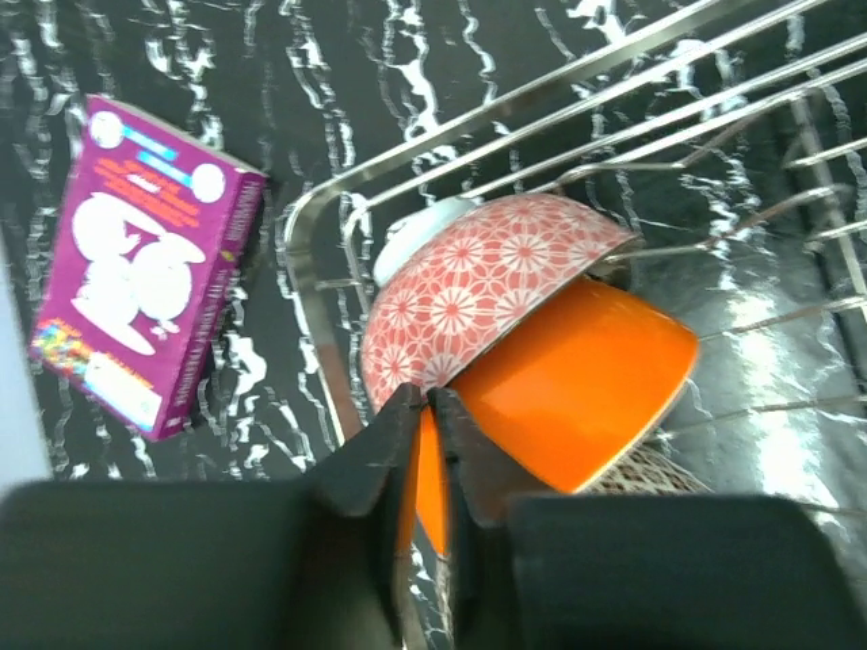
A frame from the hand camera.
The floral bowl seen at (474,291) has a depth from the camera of 15.5 centimetres.
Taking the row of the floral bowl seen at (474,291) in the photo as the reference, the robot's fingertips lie below it.
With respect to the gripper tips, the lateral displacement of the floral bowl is 1.3 centimetres to the right.
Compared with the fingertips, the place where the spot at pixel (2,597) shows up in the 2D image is lower.
